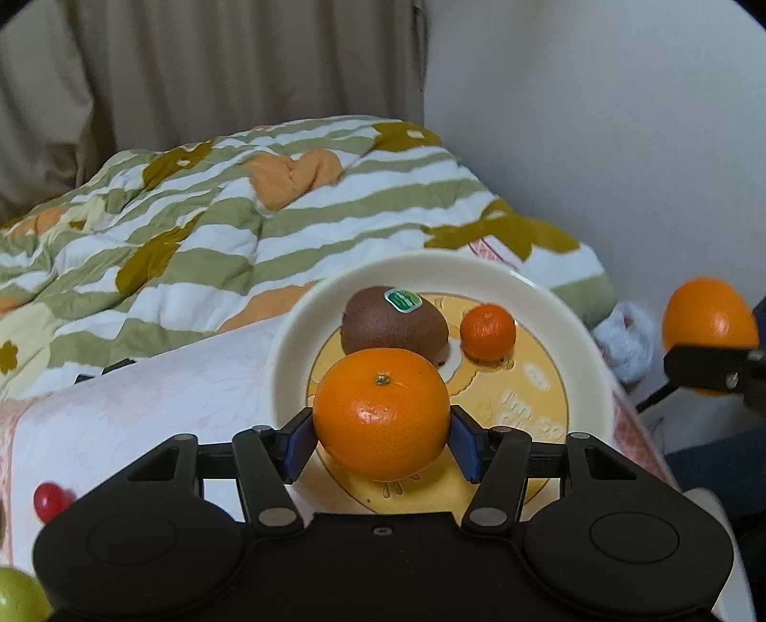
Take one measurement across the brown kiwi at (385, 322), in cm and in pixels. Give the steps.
True span: about 6.3 cm
Edges: (341, 316), (449, 332)
Apparent span = sqrt((449 - 341)^2 + (332 - 316)^2) = 109 px
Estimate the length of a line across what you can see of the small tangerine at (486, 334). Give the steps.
True span: about 3.5 cm
Edges: (459, 333), (516, 336)
Apparent span = sqrt((516 - 459)^2 + (336 - 333)^2) = 57 px
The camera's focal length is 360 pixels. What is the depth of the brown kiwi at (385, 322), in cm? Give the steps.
Distance = focal length * true span / apparent span = 360 * 6.3 / 109 = 20.8 cm
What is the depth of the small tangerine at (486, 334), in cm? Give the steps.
Distance = focal length * true span / apparent span = 360 * 3.5 / 57 = 22.1 cm
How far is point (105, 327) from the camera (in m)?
0.47
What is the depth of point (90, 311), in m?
0.48
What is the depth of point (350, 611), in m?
0.04
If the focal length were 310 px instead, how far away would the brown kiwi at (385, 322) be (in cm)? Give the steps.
Distance = focal length * true span / apparent span = 310 * 6.3 / 109 = 17.9 cm
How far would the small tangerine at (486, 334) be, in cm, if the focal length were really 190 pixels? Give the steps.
Distance = focal length * true span / apparent span = 190 * 3.5 / 57 = 11.7 cm
